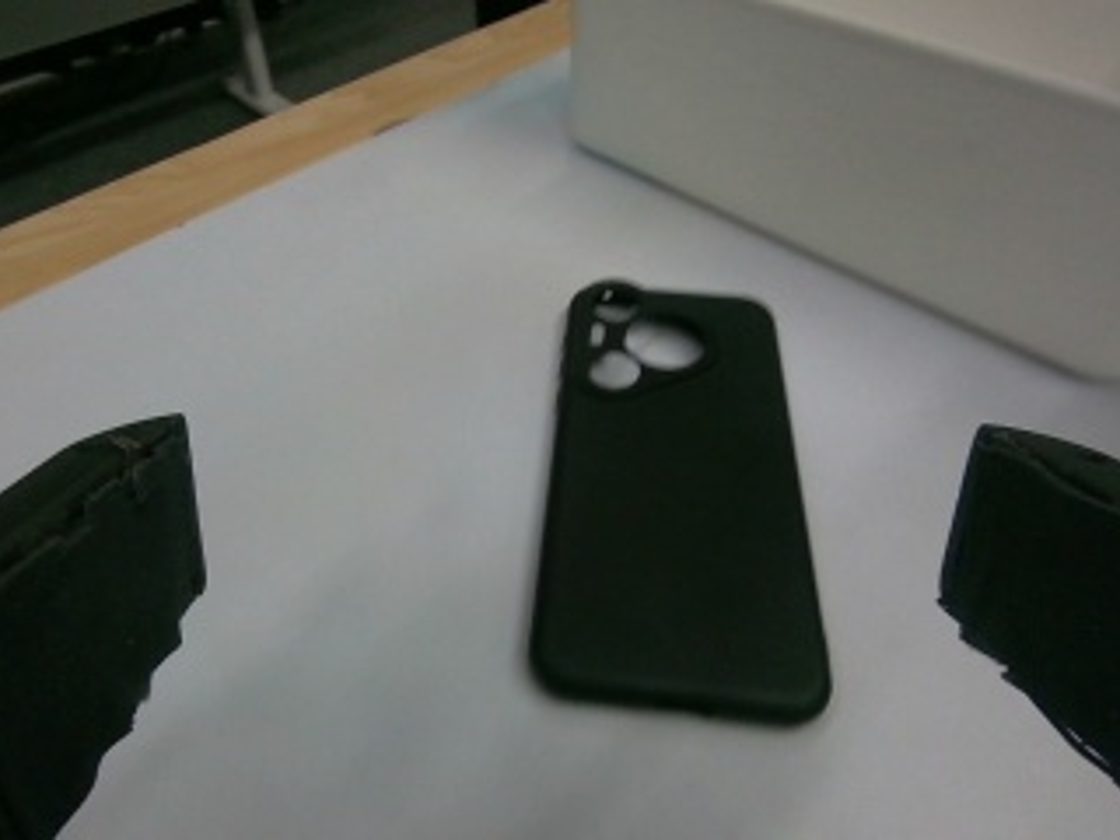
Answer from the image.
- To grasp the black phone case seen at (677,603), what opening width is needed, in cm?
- 7.5 cm
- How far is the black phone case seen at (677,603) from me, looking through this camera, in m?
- 0.206 m
